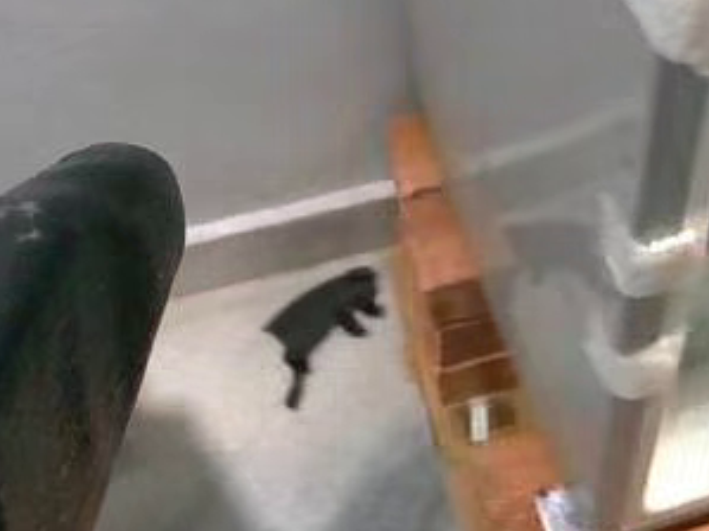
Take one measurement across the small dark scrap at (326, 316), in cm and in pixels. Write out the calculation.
Physical size ≈ 12.5 cm
Edges: (285, 361), (370, 270)
Size in pixels = √((370 - 285)² + (361 - 270)²) = 125 px
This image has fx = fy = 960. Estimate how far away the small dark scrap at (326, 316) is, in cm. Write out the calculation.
Distance = focal length · physical size / size in pixels = 960 · 12.5 / 125 = 96.0 cm
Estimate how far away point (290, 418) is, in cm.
89.0
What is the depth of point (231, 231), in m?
0.945
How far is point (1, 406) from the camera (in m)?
0.060
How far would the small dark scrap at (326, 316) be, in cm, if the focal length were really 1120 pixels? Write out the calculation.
Distance = focal length · physical size / size in pixels = 1120 · 12.5 / 125 = 112.0 cm
